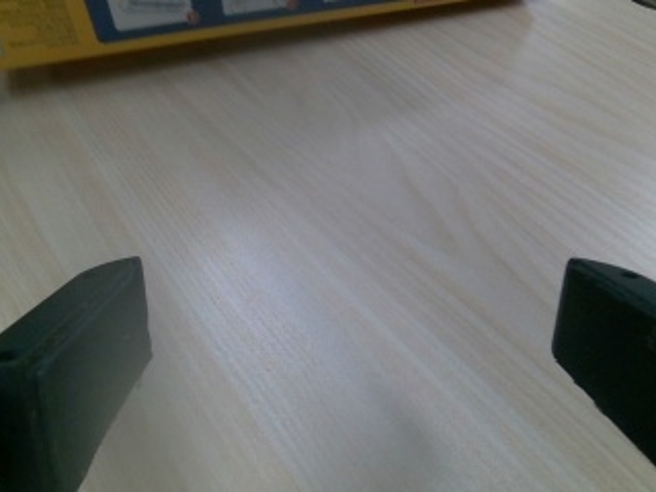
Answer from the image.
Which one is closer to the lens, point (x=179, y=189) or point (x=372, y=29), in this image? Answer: point (x=179, y=189)
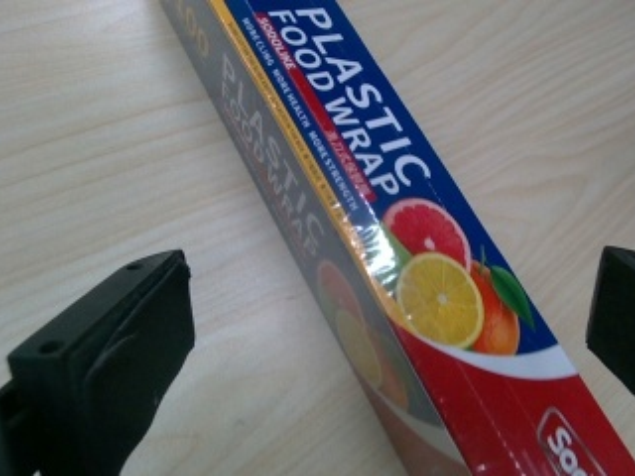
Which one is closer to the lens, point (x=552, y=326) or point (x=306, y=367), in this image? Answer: point (x=306, y=367)
